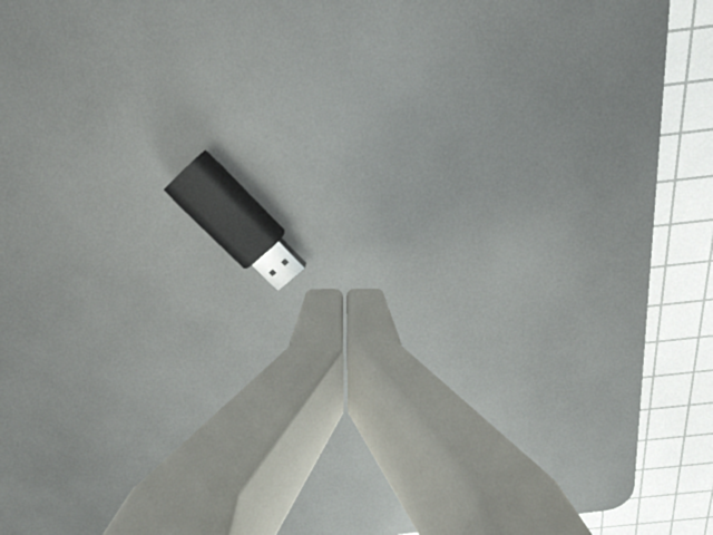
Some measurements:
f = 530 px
Compute the depth of the surface at 656,360 in camera coordinates.
19 cm.

What's the distance from my viewpoint to the surface at 380,511?
21 cm.

26 cm — is the USB stick @ 235,220 closer than that to the camera?
Yes.

